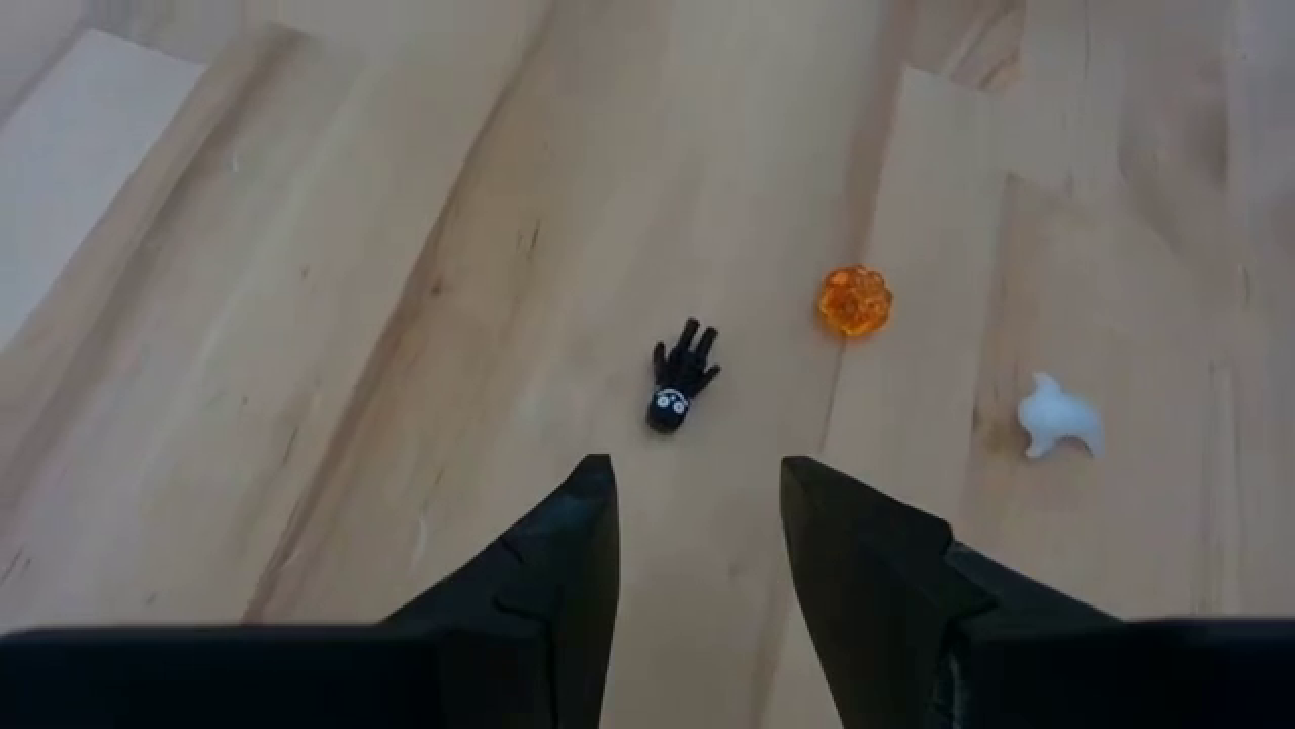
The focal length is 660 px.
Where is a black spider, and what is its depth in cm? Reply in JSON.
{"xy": [680, 371], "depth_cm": 19.9}
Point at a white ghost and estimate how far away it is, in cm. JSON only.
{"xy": [1055, 414], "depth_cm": 21.0}
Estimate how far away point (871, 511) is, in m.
0.081
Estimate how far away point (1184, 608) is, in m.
0.202
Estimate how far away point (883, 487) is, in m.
0.202
